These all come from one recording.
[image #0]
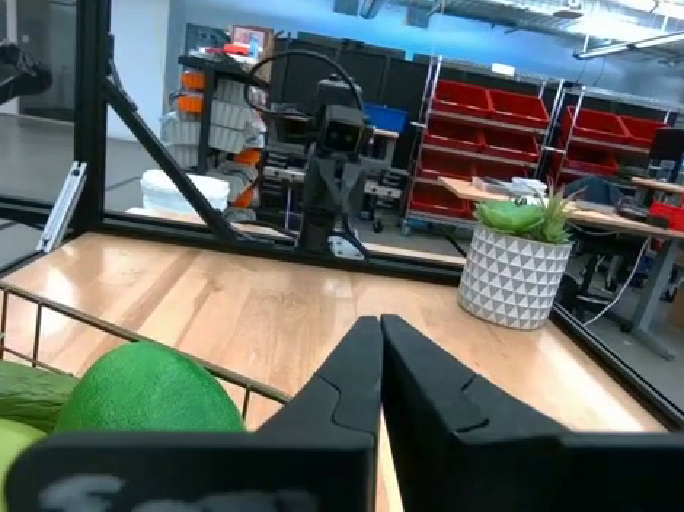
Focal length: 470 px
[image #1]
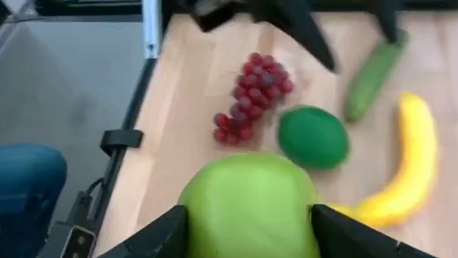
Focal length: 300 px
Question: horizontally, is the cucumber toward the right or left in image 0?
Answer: Left.

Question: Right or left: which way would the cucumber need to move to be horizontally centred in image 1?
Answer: Left.

